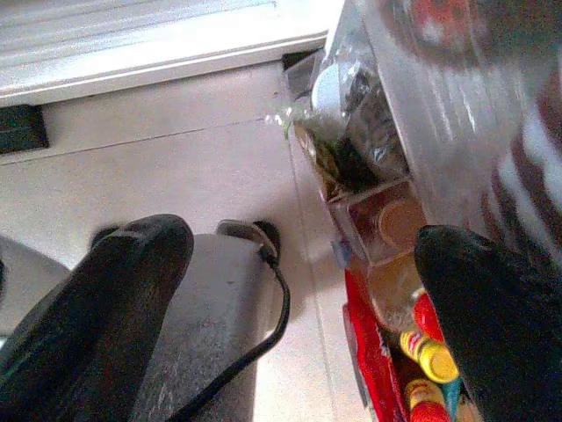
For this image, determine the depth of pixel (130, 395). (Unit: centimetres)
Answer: 7 centimetres.
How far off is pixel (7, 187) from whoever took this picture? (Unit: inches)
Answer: 22 inches.
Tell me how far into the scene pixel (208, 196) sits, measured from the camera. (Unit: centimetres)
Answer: 58 centimetres.
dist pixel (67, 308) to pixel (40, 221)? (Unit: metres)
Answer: 0.59 metres.
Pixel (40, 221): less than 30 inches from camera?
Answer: Yes.
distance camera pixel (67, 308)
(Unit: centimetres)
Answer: 6 centimetres.
